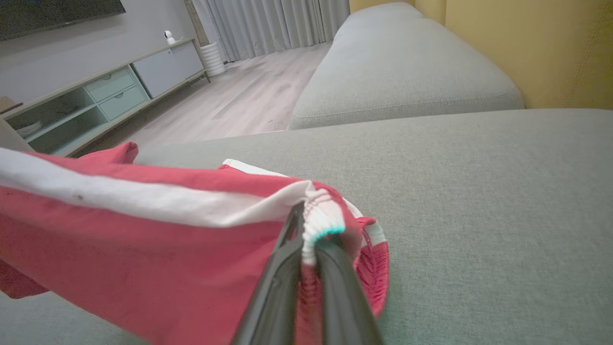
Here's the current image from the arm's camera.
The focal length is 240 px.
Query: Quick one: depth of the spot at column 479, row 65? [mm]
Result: It's 576 mm away.
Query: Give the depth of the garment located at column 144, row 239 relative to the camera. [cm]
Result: Its depth is about 12 cm.
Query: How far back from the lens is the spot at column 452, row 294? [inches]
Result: 7 in from the camera.
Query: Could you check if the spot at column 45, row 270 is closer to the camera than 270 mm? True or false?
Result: True.
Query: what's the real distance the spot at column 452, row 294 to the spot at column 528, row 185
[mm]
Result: Roughly 155 mm.
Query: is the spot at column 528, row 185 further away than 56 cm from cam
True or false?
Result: False.
